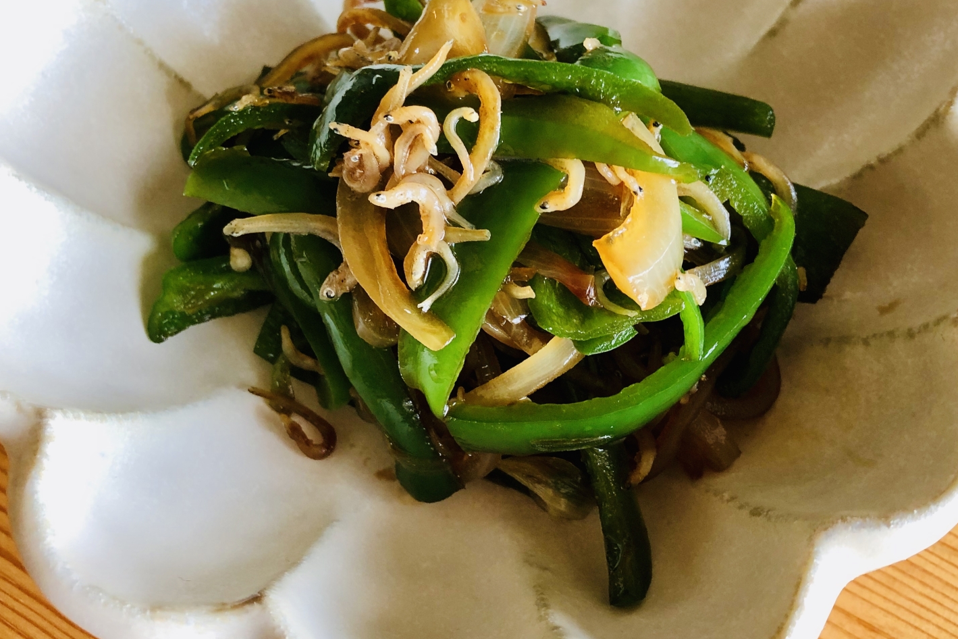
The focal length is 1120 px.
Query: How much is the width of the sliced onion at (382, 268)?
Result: 0.006 m
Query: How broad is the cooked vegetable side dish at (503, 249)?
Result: 0.092 m
